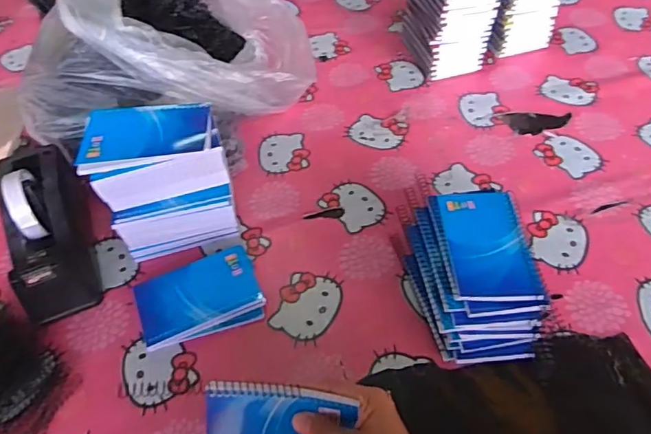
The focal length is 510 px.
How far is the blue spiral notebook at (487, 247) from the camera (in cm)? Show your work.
Opposite edges: (428, 198), (546, 301)
Real size: about 16.4 cm
Apparent size = sqrt((546 - 428)^2 + (301 - 198)^2) = 157 px
Distance = focal length * real size / apparent size = 510 * 16.4 / 157 = 53.3 cm
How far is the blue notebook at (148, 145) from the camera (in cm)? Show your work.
Opposite edges: (75, 157), (216, 131)
Real size: about 15.2 cm
Apparent size = sqrt((216 - 75)^2 + (157 - 131)^2) = 143 px
Distance = focal length * real size / apparent size = 510 * 15.2 / 143 = 54.2 cm
